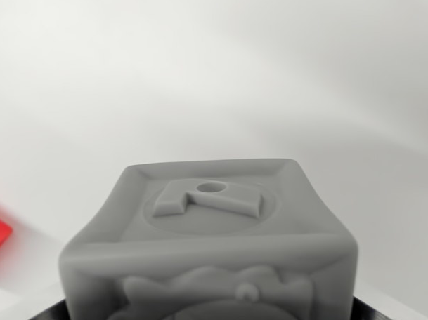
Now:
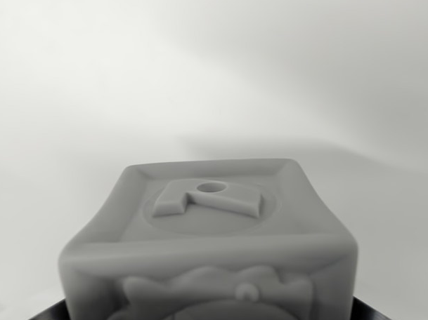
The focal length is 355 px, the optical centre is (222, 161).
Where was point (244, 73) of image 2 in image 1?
[237, 69]
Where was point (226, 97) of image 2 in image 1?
[225, 86]
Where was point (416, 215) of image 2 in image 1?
[359, 169]
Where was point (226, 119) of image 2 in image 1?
[225, 101]
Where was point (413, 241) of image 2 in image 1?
[358, 189]
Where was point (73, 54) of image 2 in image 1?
[120, 56]
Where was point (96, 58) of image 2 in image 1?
[136, 59]
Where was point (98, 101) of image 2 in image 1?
[137, 88]
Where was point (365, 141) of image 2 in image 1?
[321, 116]
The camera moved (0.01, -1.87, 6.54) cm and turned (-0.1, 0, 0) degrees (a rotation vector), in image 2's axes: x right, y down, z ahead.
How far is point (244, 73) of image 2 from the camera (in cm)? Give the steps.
In image 1: (237, 69)
Lens distortion: small
Without the rotation = (237, 69) rotated by (0.1, 0, 0) degrees = (237, 68)
Disparity in x = 237 - 244 = -7 px, too small to triangulate
Depth by eye ≈ 14.2 cm
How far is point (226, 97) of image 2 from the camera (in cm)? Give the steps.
In image 1: (225, 86)
Lens distortion: small
Without the rotation = (225, 86) rotated by (0.1, 0, 0) degrees = (225, 85)
Disparity in y = 85 - 97 = -12 px
Pixels from centre = 85 - 161 = -76 px
Depth = (focal length · move down - pixels from centre · move ahead) / disparity = (355 · (-1.87) - (-76) · 6.54) / (-12) = (-663.85 - (-497.04)) / (-12) = -166.81 / (-12) = 13.9 cm
